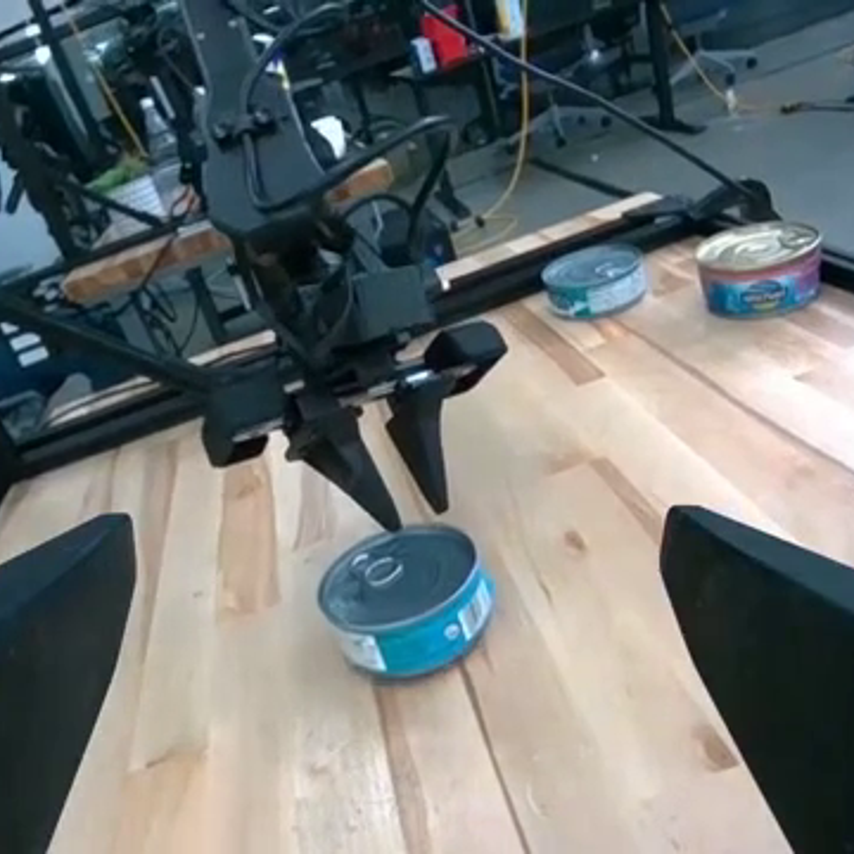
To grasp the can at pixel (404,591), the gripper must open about 78 millimetres.
